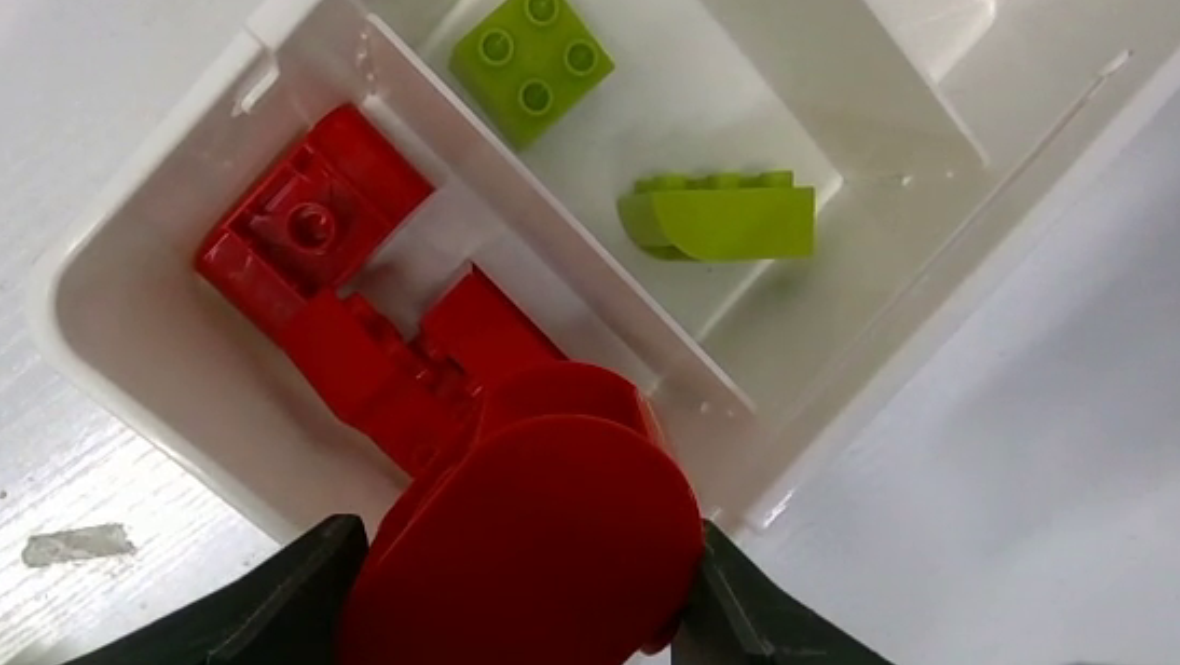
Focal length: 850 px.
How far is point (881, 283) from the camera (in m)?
0.210
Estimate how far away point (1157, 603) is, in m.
0.332
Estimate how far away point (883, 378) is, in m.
0.186
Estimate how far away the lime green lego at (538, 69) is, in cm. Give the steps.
Physical size ≈ 3.1 cm
Edge pixels: (490, 13), (570, 107)
Size in pixels = sqrt((570 - 490)^2 + (107 - 13)^2) = 123 px
Depth = focal length * physical size / size in pixels = 850 * 3.1 / 123 = 21.4 cm
